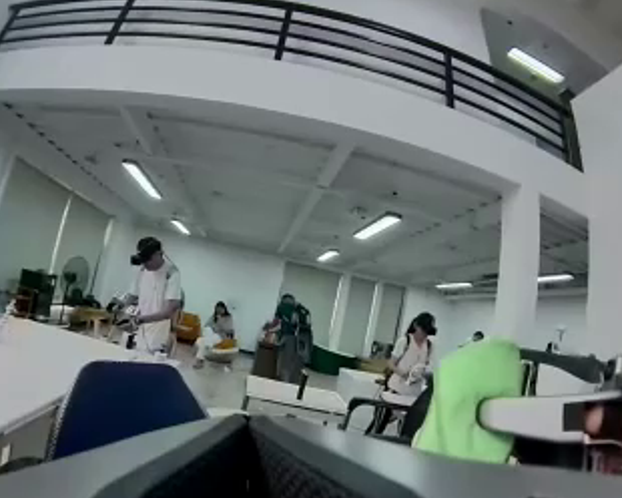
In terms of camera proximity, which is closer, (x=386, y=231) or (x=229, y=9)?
(x=229, y=9)

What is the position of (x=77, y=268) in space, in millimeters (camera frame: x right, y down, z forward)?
(-3790, 274, 3978)

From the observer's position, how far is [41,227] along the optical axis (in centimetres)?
335.6

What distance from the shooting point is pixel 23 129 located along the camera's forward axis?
2564mm

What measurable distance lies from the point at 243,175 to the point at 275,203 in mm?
926

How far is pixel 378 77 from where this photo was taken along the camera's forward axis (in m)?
2.475

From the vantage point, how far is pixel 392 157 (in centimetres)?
289.1

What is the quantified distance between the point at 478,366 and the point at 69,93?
286.1 cm

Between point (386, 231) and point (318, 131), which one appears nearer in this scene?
point (318, 131)

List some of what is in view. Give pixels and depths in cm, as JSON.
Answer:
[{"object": "blue chair", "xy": [123, 402], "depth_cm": 55.6}]

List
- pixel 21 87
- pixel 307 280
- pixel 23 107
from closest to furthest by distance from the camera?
pixel 21 87 → pixel 23 107 → pixel 307 280

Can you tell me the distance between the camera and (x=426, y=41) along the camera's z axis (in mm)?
2575

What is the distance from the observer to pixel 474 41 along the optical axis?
274.5cm

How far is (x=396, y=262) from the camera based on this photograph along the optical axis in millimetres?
5741

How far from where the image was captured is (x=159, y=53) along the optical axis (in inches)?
75.46

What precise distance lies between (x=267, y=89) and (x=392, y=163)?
1482mm

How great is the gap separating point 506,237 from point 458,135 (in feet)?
2.939

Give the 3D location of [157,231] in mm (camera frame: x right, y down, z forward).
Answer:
(-2819, -352, 5105)
